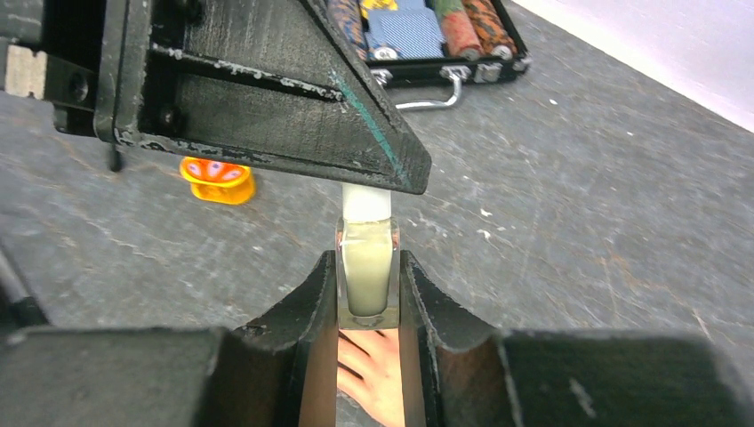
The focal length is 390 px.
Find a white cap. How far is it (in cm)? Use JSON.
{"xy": [367, 206], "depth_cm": 12.3}
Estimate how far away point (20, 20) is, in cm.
8.1
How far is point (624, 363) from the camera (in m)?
0.033
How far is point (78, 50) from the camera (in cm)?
9.1
